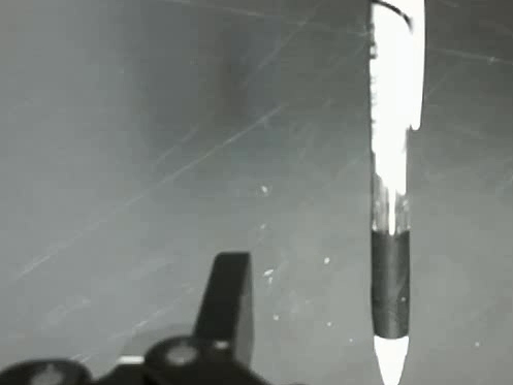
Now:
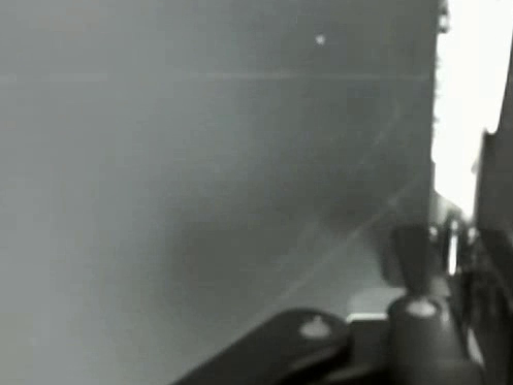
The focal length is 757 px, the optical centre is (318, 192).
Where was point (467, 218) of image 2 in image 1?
moved
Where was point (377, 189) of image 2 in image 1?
[253, 107]
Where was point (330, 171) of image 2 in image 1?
[217, 87]
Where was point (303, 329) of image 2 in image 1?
on the gripper
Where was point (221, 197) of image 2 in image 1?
[123, 95]
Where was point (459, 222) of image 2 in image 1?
moved
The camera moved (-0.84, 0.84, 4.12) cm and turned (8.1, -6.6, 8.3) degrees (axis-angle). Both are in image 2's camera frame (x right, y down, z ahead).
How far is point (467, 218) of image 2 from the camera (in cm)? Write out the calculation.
In image 1: it moved, so can't triangulate
Depth ≈ 16.4 cm
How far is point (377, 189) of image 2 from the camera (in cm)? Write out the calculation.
In image 1: (253, 107)
Lens distortion: small
Corrected for the turn = (253, 107) rotated by (-8.1, 6.6, -8.3) degrees = (337, 218)
Disparity in x = 337 - 377 = -40 px
Pixels from centre = 337 - 318 = 19 px
Depth = (focal length × move right - pixels from centre × move ahead) / disparity = (757 × (-0.84) - 19 × 4.12) / (-40) = (-635.88 - 78.28) / (-40) = -714.16 / (-40) = 17.9 cm
